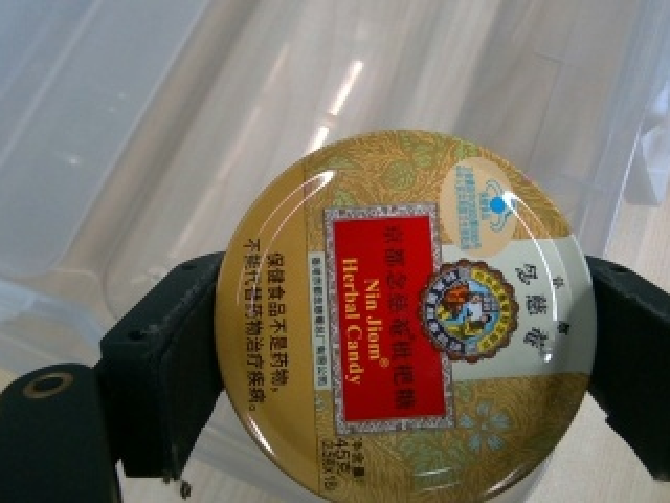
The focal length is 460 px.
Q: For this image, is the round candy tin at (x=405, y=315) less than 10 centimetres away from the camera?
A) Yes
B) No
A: A) Yes
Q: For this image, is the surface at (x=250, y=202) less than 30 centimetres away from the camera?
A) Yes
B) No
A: A) Yes
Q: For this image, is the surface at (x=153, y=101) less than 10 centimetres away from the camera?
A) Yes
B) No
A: B) No
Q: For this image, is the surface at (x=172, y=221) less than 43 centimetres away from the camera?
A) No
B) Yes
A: B) Yes
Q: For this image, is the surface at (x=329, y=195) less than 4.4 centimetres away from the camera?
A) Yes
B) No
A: B) No
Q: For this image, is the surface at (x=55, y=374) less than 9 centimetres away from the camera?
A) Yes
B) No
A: A) Yes
